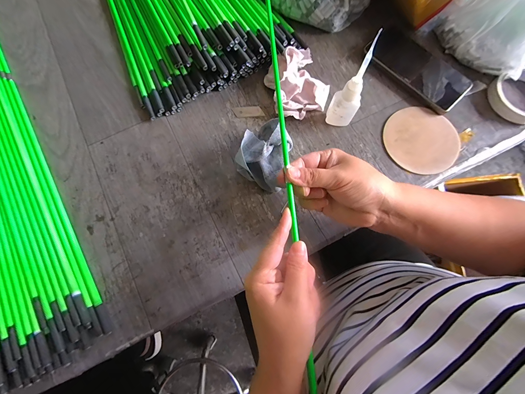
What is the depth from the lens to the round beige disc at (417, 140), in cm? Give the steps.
Opposite edges: (382, 140), (460, 140)
Actual size parallel to the image plane ≈ 11.7 cm
Size in pixels = 460 − 382 = 78 px
Focal length ≈ 240 px
Depth = focal length × actual size ÷ size in pixels = 240 × 11.7 ÷ 78 = 36.0 cm
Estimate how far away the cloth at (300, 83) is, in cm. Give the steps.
Opposite edges: (287, 47), (322, 111)
Actual size parallel to the image plane ≈ 10.9 cm
Size in pixels = √((322 − 287)² + (111 − 47)²) = 73 px
Depth = focal length × actual size ÷ size in pixels = 240 × 10.9 ÷ 73 = 35.8 cm
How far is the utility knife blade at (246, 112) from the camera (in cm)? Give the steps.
Opposite edges: (233, 112), (263, 111)
Actual size parallel to the image plane ≈ 4.6 cm
Size in pixels = √((263 − 233)² + (112 − 111)²) = 30 px
Depth = focal length × actual size ÷ size in pixels = 240 × 4.6 ÷ 30 = 36.8 cm
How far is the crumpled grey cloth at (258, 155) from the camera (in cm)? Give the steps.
Opposite edges: (266, 121), (274, 192)
Actual size parallel to the image plane ≈ 9.8 cm
Size in pixels = √((274 − 266)² + (192 − 121)²) = 71 px
Depth = focal length × actual size ÷ size in pixels = 240 × 9.8 ÷ 71 = 33.1 cm
